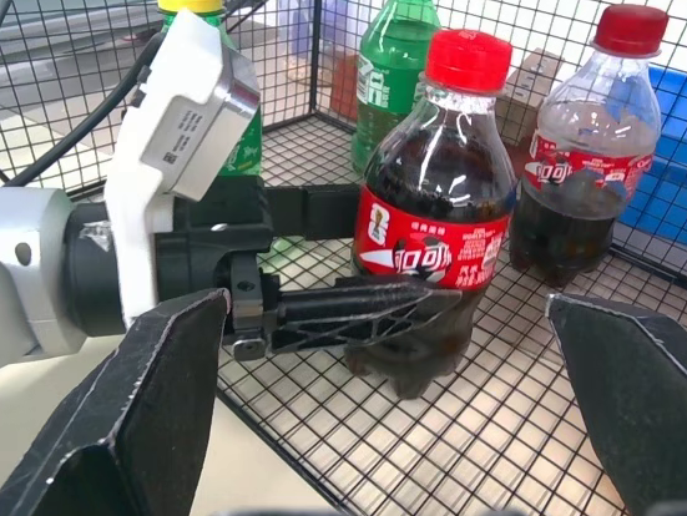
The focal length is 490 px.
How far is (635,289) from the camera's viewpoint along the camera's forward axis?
0.325 m

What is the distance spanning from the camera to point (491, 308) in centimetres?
30.7

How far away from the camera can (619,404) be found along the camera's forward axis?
0.078 m

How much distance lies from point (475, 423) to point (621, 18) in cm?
21.5

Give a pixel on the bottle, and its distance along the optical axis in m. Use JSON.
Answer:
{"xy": [430, 252], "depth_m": 0.196}

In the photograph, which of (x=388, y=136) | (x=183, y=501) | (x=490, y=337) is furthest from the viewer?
(x=490, y=337)

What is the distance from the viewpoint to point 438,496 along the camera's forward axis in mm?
216

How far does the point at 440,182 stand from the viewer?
18.6 centimetres

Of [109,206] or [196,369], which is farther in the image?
[109,206]

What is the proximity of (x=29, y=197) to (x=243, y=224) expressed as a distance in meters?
0.070

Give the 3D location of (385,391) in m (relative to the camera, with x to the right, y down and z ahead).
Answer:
(0.022, 0.070, 0.256)

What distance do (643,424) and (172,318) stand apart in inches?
2.93

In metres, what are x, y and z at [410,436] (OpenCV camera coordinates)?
(0.033, 0.087, 0.237)

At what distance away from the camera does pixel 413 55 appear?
0.345 meters

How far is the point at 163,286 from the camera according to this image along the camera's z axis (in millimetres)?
160

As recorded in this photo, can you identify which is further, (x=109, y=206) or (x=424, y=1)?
(x=424, y=1)

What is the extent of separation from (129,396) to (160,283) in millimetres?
103

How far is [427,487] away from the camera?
0.219 metres
